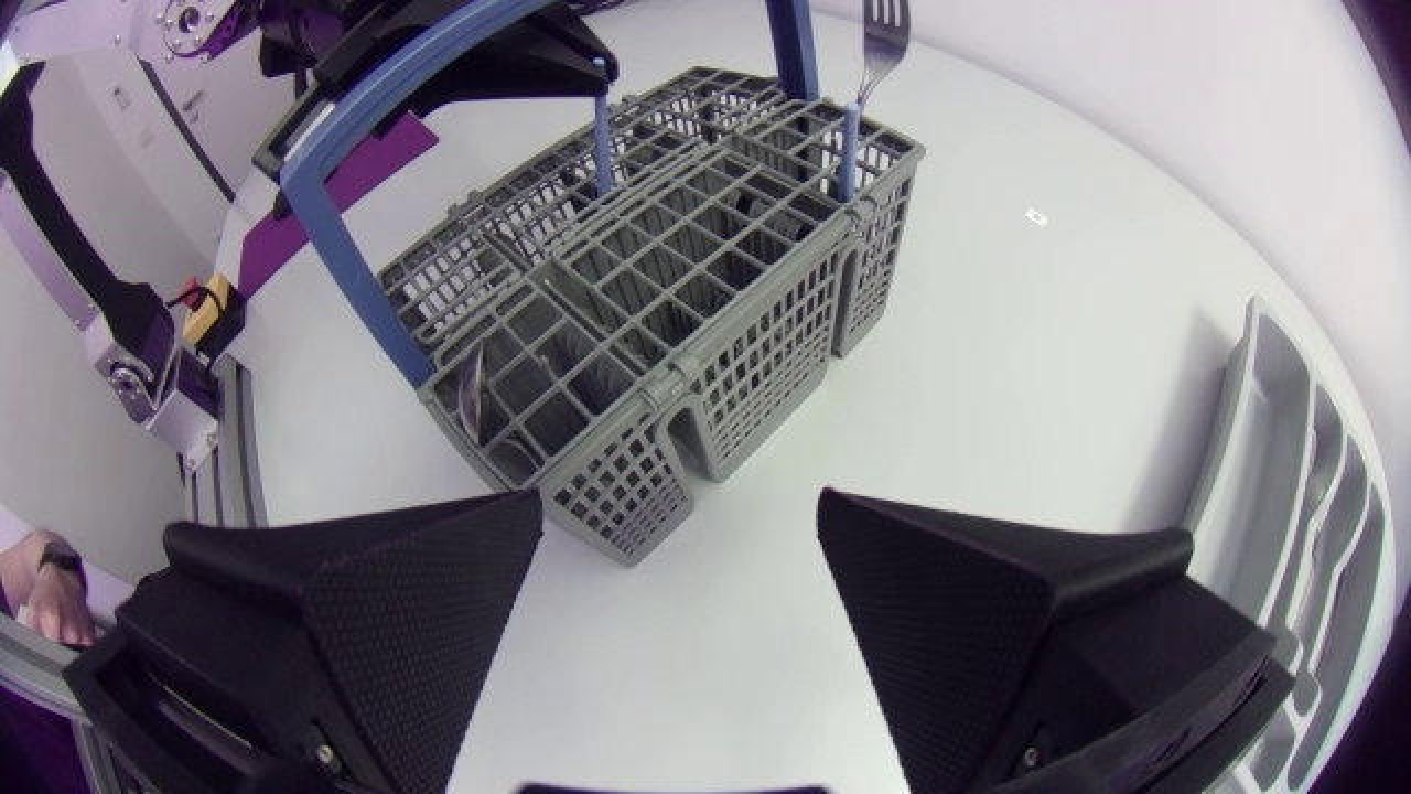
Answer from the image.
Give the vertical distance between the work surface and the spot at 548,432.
11.5 cm
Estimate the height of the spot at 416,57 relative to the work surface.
21.4 cm
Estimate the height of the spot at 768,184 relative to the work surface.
11.8 cm
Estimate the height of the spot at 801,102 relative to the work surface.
12.2 cm
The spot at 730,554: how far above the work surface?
0.0 cm
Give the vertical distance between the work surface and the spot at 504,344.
12.1 cm
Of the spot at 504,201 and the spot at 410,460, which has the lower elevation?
the spot at 410,460
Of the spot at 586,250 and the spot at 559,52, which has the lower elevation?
the spot at 586,250
